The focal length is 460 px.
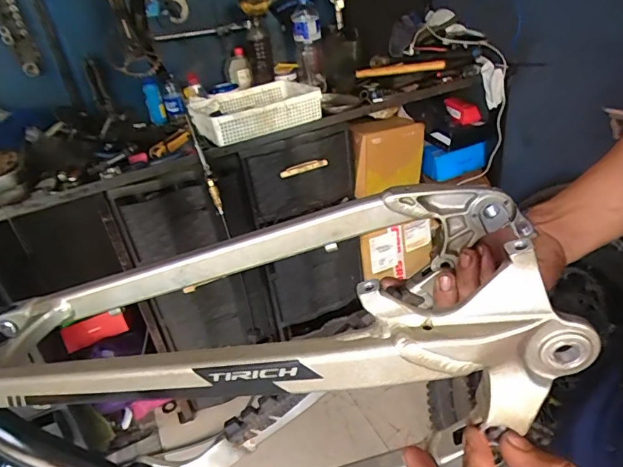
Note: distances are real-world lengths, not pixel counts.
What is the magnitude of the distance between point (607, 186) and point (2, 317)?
1.815ft

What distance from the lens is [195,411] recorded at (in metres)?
1.515

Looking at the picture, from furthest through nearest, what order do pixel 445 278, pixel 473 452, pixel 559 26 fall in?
1. pixel 559 26
2. pixel 445 278
3. pixel 473 452

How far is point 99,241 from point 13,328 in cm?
83.7

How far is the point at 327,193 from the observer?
1.353 meters

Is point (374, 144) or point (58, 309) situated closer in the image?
point (58, 309)

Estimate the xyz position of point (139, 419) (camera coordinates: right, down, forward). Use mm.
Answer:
(-572, 620, 1543)

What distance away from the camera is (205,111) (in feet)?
4.363

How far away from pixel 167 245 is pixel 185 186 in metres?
0.164

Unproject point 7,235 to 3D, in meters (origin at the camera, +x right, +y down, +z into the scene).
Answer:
(-0.696, 0.005, 1.062)

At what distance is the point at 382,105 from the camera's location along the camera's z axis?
4.416 feet

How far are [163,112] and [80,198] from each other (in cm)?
44.4

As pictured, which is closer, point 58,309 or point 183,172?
point 58,309

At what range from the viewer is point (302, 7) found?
1.410 metres

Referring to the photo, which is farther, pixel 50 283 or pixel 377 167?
pixel 377 167

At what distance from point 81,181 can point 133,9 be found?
1.460 feet

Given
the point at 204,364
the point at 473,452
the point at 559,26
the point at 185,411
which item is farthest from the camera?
the point at 185,411

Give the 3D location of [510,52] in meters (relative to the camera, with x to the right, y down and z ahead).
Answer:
(0.582, -0.530, 1.356)

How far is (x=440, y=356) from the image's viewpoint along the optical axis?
8.75 inches

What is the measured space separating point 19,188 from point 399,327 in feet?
3.468

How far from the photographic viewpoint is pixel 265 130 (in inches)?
47.41

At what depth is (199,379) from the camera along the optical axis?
0.265 meters

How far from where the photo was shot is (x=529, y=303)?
220mm
